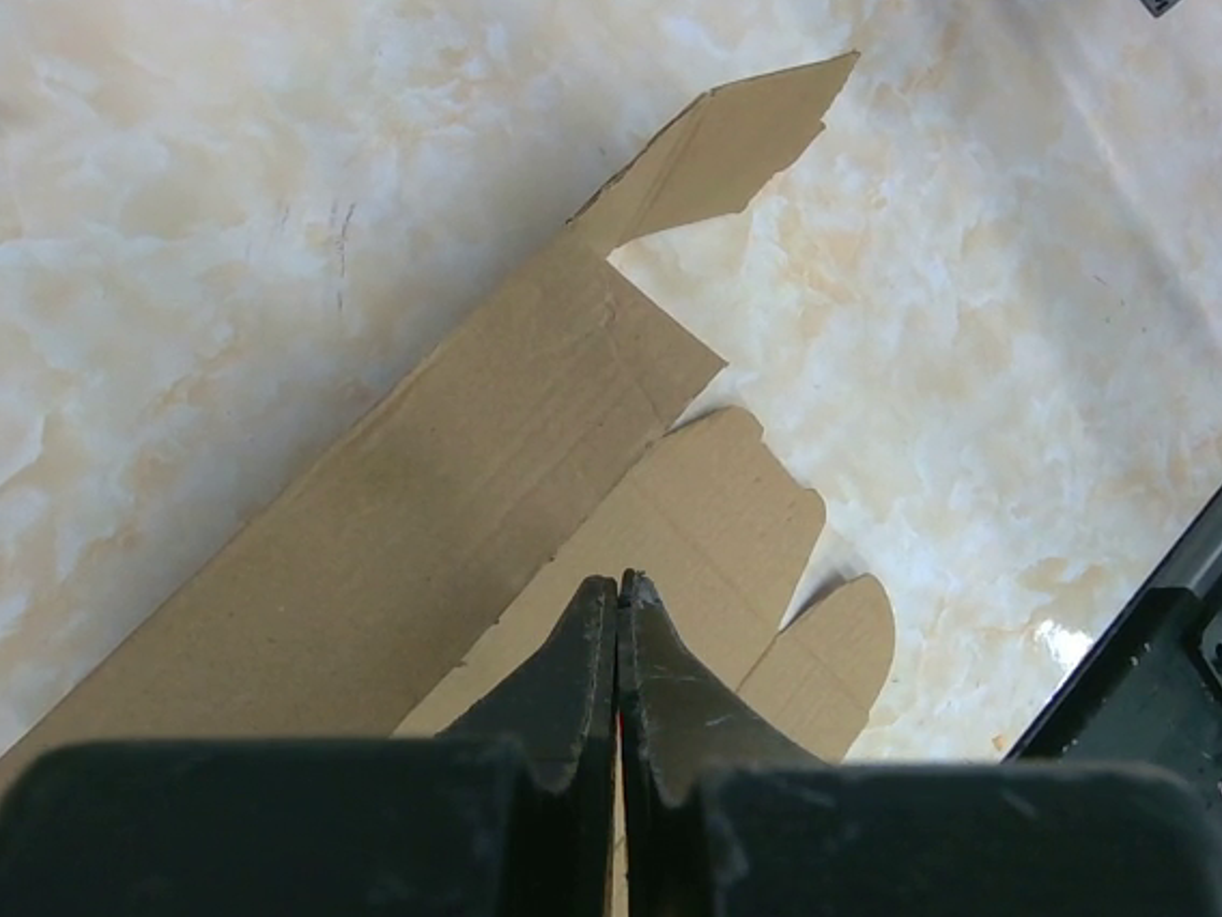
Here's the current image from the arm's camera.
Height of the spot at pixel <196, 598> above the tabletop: 8.9 cm
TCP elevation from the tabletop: 12.9 cm
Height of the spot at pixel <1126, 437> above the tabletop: 0.0 cm
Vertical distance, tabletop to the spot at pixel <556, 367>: 9.4 cm
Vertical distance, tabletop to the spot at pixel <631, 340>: 9.7 cm
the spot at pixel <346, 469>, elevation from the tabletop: 8.9 cm
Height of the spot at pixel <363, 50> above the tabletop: 0.0 cm
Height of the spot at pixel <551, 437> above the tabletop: 9.7 cm
